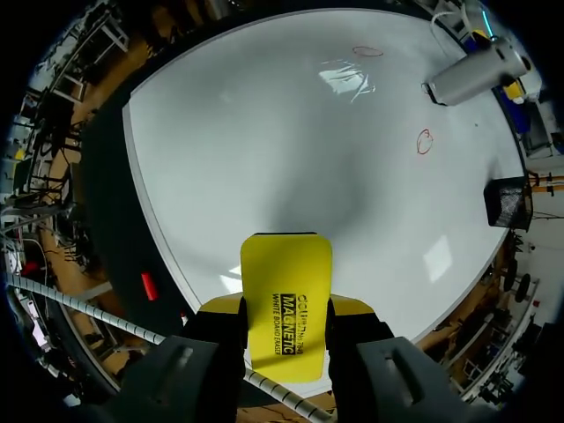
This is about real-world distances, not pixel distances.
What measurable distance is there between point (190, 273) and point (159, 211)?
8.3 cm

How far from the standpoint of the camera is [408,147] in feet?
0.597

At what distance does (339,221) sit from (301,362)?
13.6 cm

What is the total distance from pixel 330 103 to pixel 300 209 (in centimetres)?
12.7

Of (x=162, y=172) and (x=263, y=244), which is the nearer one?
(x=263, y=244)

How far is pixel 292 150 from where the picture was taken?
183 mm

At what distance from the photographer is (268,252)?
94 mm

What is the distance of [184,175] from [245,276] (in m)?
0.151

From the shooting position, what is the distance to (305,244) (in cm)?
9.3

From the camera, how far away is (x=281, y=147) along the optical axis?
183mm

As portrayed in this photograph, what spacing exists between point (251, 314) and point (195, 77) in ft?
0.928

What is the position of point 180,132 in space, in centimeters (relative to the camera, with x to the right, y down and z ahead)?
(-12.9, -10.1, 18.3)

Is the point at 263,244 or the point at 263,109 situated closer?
the point at 263,244

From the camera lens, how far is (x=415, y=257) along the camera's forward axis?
0.607ft

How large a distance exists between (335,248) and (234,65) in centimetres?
26.1

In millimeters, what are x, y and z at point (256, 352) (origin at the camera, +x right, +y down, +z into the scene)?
(-18, 81, 88)

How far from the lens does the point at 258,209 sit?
184mm

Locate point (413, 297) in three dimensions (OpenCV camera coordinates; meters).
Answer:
(0.168, 0.108, 0.186)

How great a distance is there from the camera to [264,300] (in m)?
0.091

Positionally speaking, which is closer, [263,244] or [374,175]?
[263,244]

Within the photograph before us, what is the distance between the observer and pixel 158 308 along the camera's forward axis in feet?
0.637
